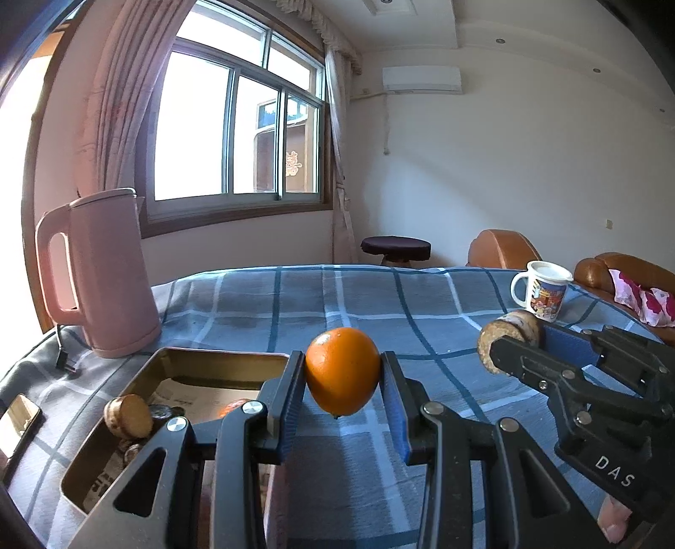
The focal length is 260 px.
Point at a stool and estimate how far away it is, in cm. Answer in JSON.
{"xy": [394, 247], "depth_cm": 209.2}
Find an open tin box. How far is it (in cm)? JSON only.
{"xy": [168, 362], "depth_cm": 22.6}
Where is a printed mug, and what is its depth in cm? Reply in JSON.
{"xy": [541, 289], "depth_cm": 36.0}
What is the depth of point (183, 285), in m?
0.412
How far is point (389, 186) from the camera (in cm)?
245.9
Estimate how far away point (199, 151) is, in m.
1.121
